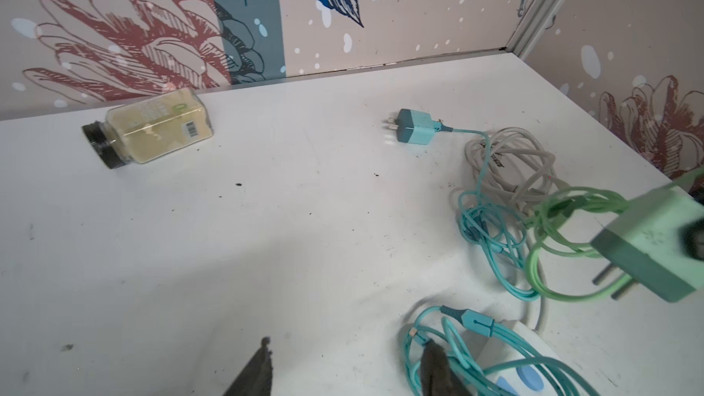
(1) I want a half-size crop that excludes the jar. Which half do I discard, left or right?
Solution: left
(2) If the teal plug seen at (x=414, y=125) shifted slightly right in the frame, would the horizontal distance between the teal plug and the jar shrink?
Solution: no
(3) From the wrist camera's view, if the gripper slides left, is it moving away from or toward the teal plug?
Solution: away from
